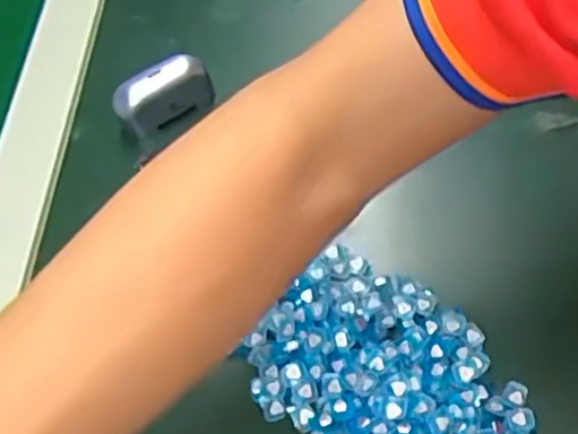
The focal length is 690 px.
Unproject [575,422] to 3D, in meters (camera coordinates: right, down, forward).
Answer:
(0.157, 0.113, 0.360)

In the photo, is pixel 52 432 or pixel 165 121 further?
pixel 165 121

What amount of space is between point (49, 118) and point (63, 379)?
29.3 cm

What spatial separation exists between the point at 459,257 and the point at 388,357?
0.10m

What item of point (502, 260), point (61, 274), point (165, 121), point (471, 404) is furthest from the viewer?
point (165, 121)

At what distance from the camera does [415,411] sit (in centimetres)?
30.5

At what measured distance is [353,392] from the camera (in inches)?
12.57

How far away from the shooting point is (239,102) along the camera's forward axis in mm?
248

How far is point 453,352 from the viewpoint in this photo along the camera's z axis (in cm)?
32.6

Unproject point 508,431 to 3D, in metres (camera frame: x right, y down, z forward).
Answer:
(0.099, 0.097, 0.300)

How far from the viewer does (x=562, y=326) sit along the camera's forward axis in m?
0.37

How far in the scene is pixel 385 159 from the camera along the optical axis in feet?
0.76

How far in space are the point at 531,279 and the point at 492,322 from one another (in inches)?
1.30

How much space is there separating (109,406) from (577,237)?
27.3 centimetres

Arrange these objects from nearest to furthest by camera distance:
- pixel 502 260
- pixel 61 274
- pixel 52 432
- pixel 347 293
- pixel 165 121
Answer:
pixel 52 432 → pixel 61 274 → pixel 347 293 → pixel 502 260 → pixel 165 121

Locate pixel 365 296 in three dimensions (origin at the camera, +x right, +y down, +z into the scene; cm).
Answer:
(4.0, 4.1, 34.9)

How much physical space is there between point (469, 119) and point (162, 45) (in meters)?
0.31

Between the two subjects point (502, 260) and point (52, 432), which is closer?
point (52, 432)

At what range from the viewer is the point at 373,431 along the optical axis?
30.3cm

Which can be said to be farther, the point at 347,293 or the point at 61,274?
the point at 347,293

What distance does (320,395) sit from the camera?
322mm

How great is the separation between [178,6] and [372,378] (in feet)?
1.02

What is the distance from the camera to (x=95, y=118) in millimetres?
449
